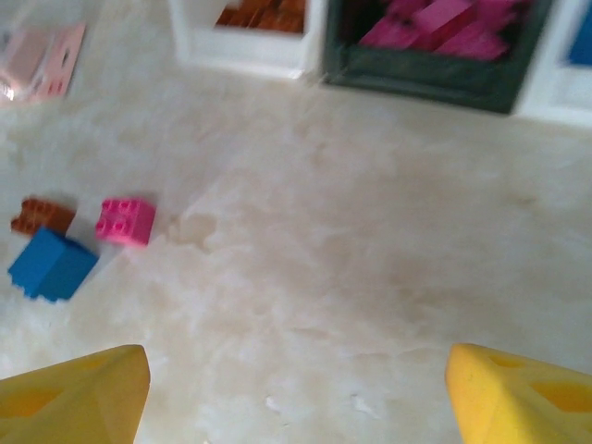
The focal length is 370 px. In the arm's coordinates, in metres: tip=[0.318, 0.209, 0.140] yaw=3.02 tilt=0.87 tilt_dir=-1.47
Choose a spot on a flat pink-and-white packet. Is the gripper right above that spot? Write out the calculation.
Flat pink-and-white packet: pixel (41, 60)
Spot straight below the gripper: (353, 370)
Offset right in the picture ≈ -0.297 m
Offset up in the picture ≈ 0.295 m
Picture right, in the arm's axes = (cos(yaw), sin(yaw)) = (cos(3.02), sin(3.02)) = (-0.993, 0.121)
Picture up, in the arm's axes = (-sin(yaw), cos(yaw)) = (-0.121, -0.993)
Move = offset right × picture right + offset up × picture up = -0.297 × (-0.993, 0.121) + 0.295 × (-0.121, -0.993) = (0.259, -0.329) m
Goal = tip + move = (0.318, 0.209) + (0.259, -0.329) = (0.577, -0.120) m
Length of the move = √(0.259² + (-0.329)²) = 0.419 m
Lined up (within 0.02 m)? 0.419 ≥ 0.02, so no
